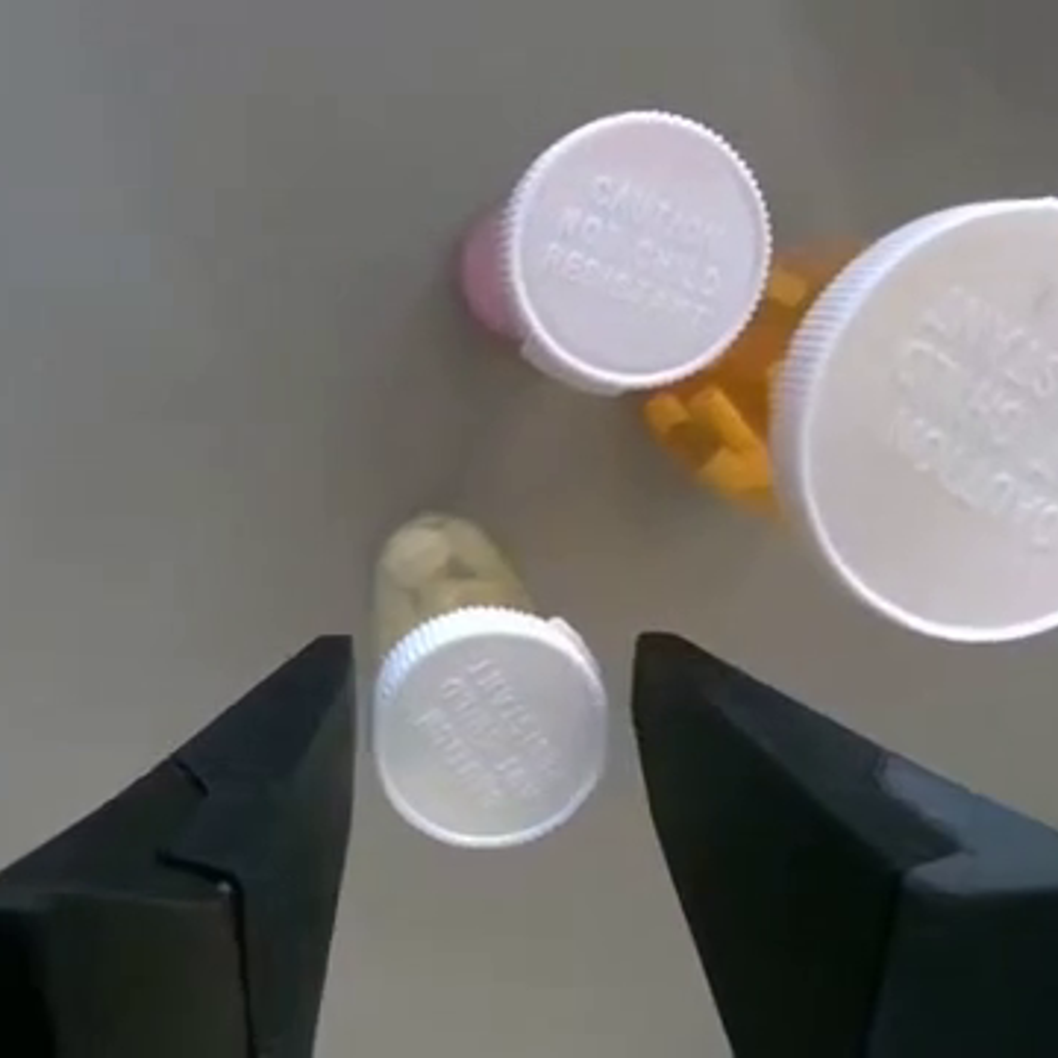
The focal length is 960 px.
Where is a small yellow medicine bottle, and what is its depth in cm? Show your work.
Location: (486, 715)
Endpoints: (378, 679), (601, 685)
Span in the image = sqrt((601 - 378)^2 + (685 - 679)^2) = 223 px
True span ≈ 2.3 cm
Distance = focal length * true span / span in the image = 960 * 2.3 / 223 = 9.9 cm
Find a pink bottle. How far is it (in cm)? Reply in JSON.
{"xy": [633, 213], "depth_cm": 9.1}
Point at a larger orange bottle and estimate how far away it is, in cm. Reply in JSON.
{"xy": [991, 412], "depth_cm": 9.4}
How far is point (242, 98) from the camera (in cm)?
14.3
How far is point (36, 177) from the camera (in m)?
0.143
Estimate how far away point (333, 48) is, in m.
0.142
